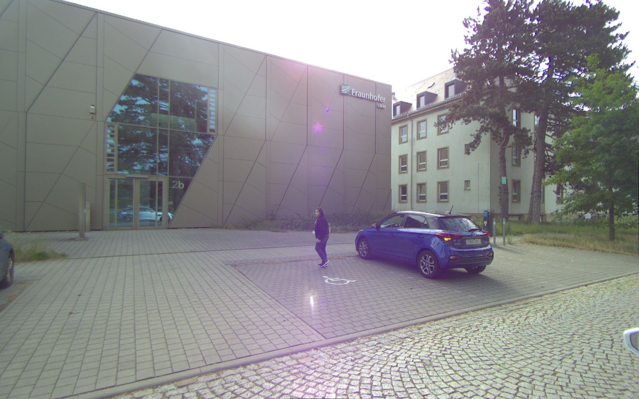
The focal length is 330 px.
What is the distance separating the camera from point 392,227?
869 cm

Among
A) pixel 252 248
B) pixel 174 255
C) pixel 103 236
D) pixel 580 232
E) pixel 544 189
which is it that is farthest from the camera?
pixel 544 189

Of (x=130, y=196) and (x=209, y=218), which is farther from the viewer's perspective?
(x=209, y=218)

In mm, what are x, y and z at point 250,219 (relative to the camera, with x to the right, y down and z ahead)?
(-4062, 959, 18609)

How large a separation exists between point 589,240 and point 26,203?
23.3m

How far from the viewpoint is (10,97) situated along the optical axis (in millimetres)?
13670

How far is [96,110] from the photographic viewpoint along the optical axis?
15.1 metres

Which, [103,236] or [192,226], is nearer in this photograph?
[103,236]

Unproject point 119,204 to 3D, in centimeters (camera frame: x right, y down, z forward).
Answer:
(-966, 11, 1562)

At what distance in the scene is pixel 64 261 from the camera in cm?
791

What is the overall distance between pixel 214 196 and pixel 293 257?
10.1 metres

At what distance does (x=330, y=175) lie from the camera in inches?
850

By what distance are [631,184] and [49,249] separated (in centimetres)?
2055

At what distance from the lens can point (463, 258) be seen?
23.5 feet

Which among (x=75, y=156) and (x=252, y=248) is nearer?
(x=252, y=248)

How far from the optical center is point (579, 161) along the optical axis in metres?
15.7

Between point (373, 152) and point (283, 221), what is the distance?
30.0 ft

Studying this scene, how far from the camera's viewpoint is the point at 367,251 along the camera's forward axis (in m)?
9.65

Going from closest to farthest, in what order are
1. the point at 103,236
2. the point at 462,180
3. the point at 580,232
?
the point at 103,236 < the point at 580,232 < the point at 462,180

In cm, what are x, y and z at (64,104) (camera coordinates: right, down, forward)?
(-1145, -418, 1458)

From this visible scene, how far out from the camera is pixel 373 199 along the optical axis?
23428 millimetres

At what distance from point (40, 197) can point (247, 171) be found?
30.3 feet

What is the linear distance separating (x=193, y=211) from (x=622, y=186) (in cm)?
1955
